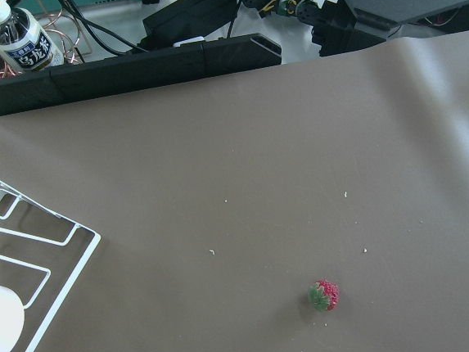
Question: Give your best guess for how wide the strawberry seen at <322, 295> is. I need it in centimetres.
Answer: 3.1 cm.

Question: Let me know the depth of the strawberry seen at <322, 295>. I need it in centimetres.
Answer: 39.7 cm.

